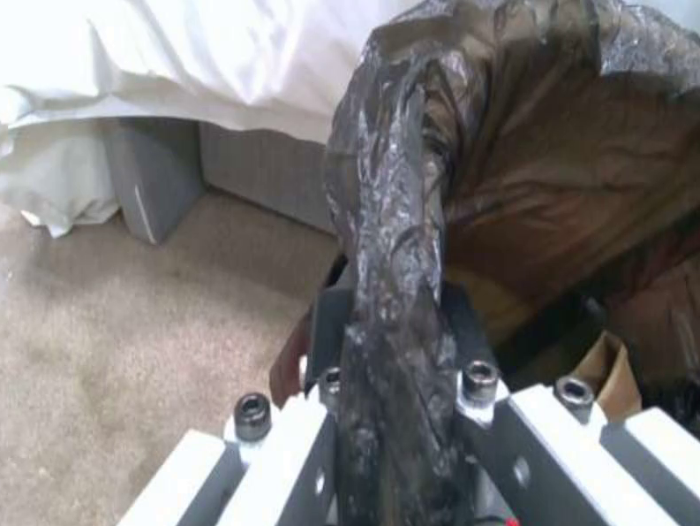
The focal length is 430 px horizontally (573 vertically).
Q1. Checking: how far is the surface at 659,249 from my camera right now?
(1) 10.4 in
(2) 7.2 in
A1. (2)

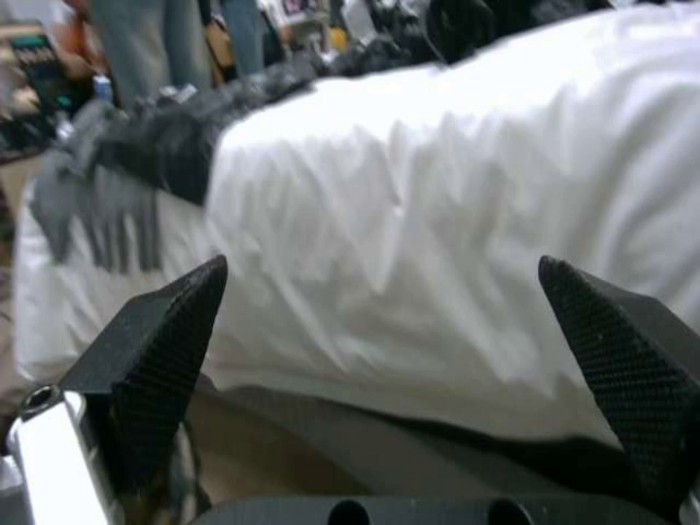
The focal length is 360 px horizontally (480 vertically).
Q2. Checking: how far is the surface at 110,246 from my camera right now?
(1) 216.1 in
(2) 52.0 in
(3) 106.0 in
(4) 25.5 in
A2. (4)

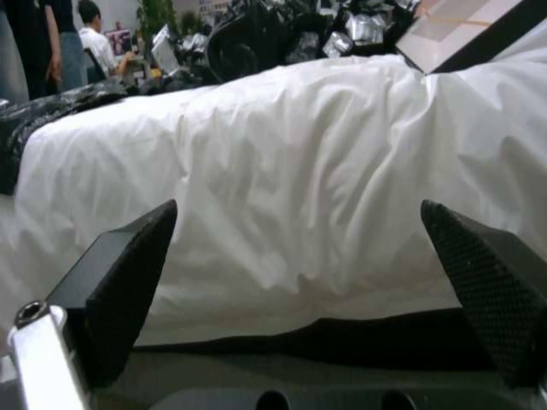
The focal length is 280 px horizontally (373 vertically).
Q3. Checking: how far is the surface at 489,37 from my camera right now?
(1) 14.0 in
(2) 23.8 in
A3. (1)

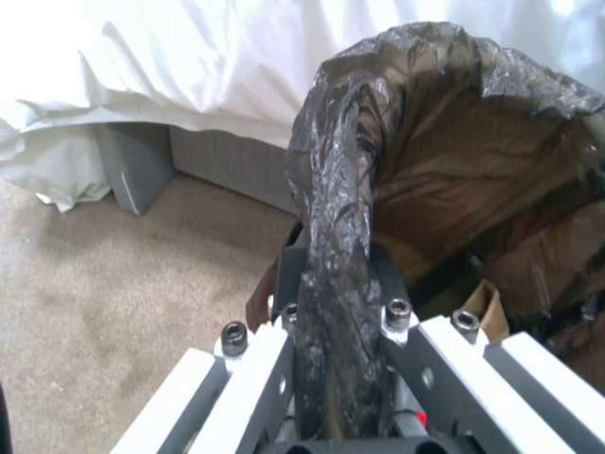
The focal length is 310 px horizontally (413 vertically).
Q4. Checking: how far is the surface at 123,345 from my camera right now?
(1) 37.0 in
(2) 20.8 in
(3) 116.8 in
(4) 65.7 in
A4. (2)

